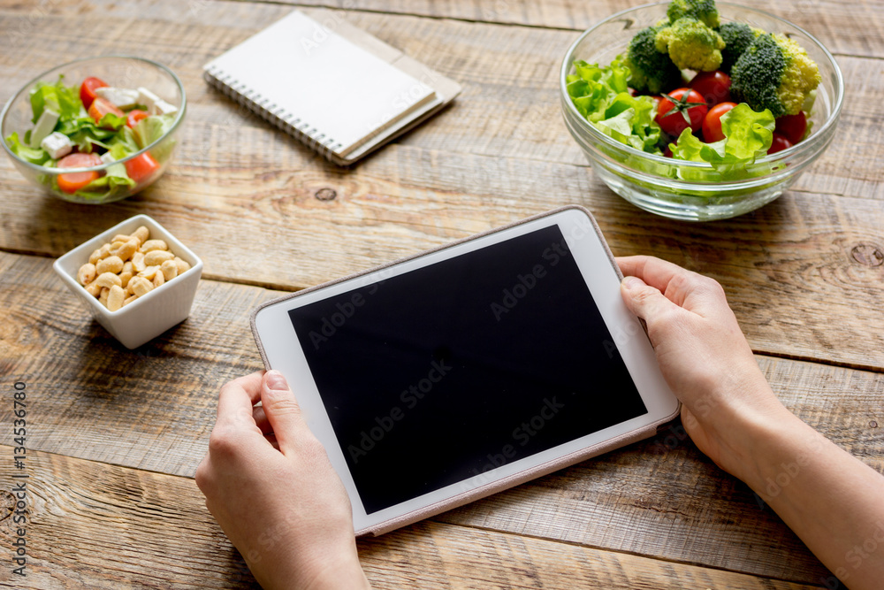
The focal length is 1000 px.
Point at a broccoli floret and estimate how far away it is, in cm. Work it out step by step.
Pixel: (774, 75)
Edge pixels: (730, 73), (821, 78)
Size in the image = √((821 − 730)² + (78 − 73)²) = 91 px
Physical size ≈ 5.4 cm
Depth = focal length × physical size ÷ size in the image = 1000 × 5.4 ÷ 91 = 59.3 cm
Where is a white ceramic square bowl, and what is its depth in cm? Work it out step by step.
Pixel: (146, 305)
Edge pixels: (57, 259), (188, 307)
Size in the image = √((188 − 57)² + (307 − 259)²) = 140 px
Physical size ≈ 8.0 cm
Depth = focal length × physical size ÷ size in the image = 1000 × 8.0 ÷ 140 = 57.1 cm
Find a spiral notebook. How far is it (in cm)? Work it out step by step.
Pixel: (331, 85)
Edge pixels: (207, 64), (447, 103)
Size in the image = √((447 − 207)² + (103 − 64)²) = 243 px
Physical size ≈ 17.3 cm
Depth = focal length × physical size ÷ size in the image = 1000 × 17.3 ÷ 243 = 71.2 cm
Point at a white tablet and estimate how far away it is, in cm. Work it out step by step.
Pixel: (468, 366)
Edge pixels: (298, 398), (644, 334)
Size in the image = √((644 − 298)² + (398 − 334)²) = 352 px
Physical size ≈ 19.4 cm
Depth = focal length × physical size ÷ size in the image = 1000 × 19.4 ÷ 352 = 55.1 cm
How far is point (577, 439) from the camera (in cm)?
54.0
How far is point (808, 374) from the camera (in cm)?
57.8
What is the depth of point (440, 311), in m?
0.561
